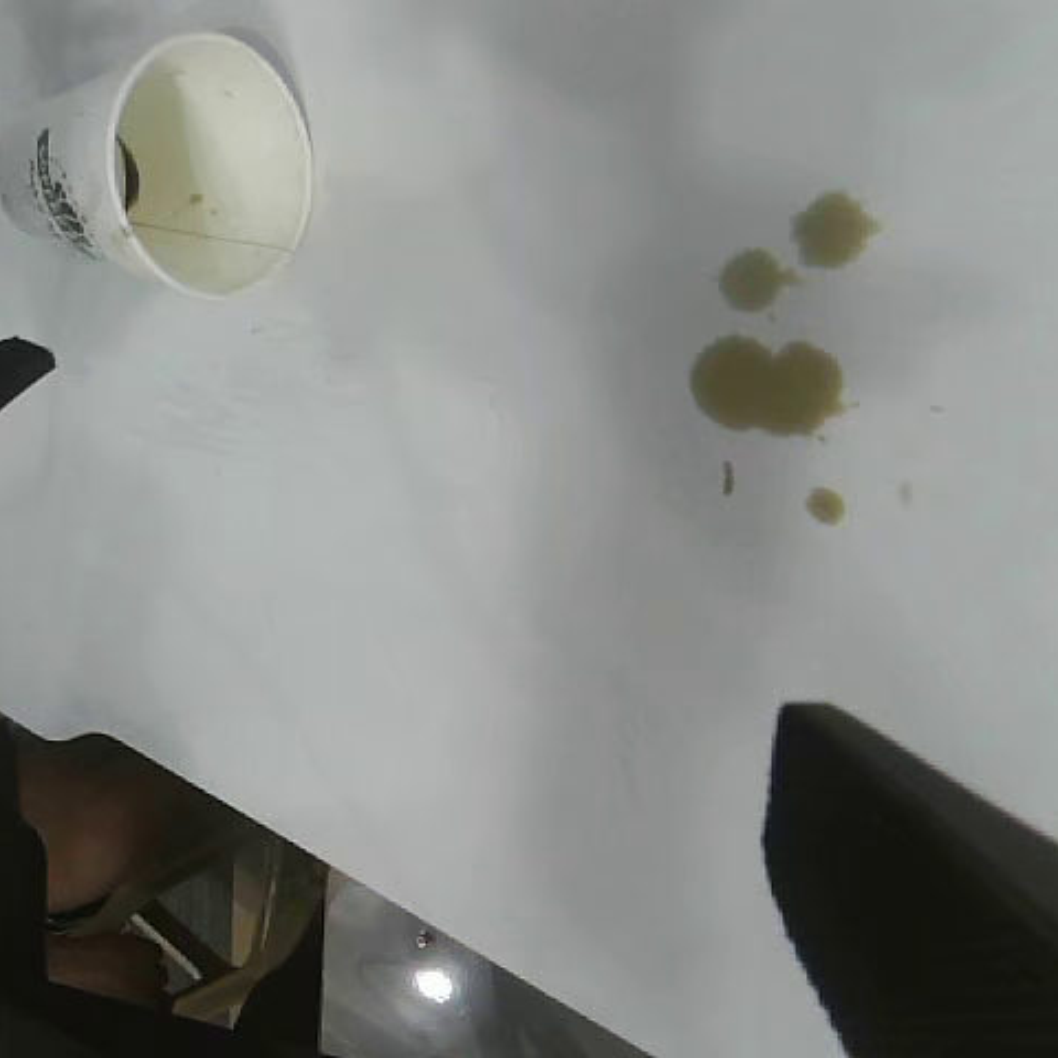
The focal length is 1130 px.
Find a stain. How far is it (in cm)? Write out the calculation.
Position in the image: (746, 386)
Edge pixels: (690, 378), (841, 394)
Size in pixels = √((841 - 690)² + (394 - 378)²) = 152 px
Physical size ≈ 4.1 cm
Distance from the camera = focal length × physical size / size in pixels = 1130 × 4.1 / 152 = 30.5 cm
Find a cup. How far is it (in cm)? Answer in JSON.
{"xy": [206, 148], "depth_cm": 41.6}
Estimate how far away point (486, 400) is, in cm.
37.5
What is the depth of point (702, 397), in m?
0.330
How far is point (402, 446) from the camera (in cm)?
39.8
